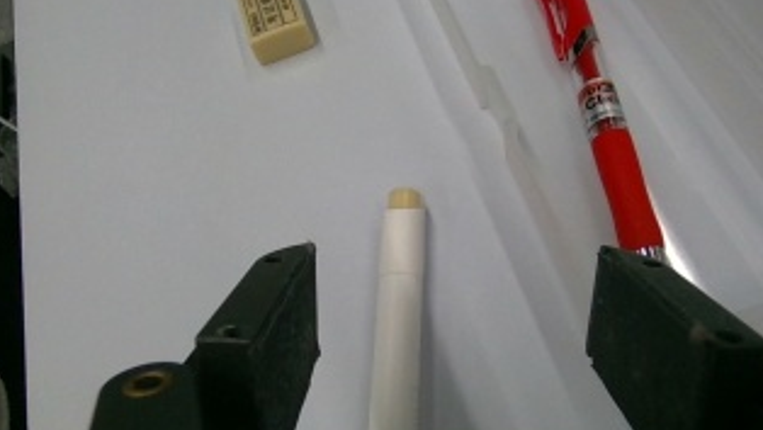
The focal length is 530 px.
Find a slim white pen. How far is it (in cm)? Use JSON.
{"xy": [394, 353], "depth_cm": 14.0}
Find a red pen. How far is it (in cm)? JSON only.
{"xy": [603, 122], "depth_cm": 15.8}
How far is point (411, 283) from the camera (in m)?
0.148
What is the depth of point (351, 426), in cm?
14.3
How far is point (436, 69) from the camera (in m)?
0.191
